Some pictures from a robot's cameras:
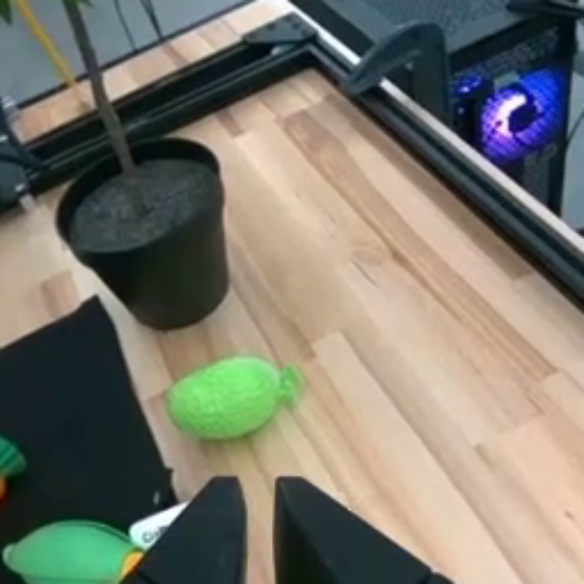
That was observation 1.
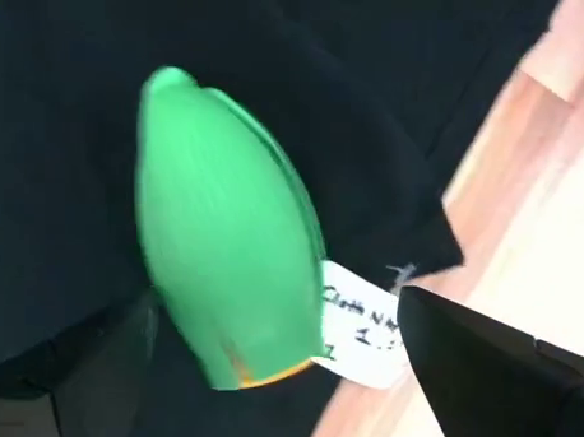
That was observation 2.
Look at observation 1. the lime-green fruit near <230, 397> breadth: 4.8 centimeters.
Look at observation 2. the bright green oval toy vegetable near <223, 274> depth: 10.9 centimeters.
